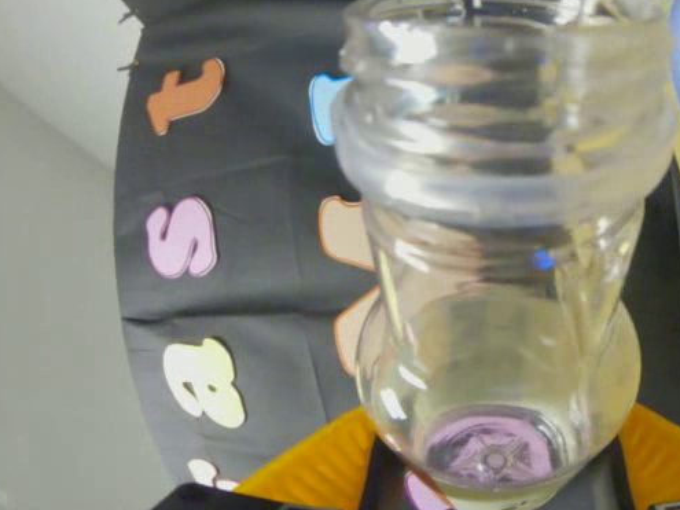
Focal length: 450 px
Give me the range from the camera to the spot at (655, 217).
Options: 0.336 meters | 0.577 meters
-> 0.577 meters
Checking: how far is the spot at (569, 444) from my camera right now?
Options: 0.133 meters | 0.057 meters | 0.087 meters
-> 0.087 meters
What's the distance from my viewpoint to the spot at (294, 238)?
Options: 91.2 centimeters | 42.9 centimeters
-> 91.2 centimeters
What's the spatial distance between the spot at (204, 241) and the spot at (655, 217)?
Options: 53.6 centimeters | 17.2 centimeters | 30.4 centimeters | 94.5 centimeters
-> 94.5 centimeters
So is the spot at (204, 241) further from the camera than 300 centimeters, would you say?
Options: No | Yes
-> No
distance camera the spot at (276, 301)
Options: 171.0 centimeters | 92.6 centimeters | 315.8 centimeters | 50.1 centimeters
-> 92.6 centimeters
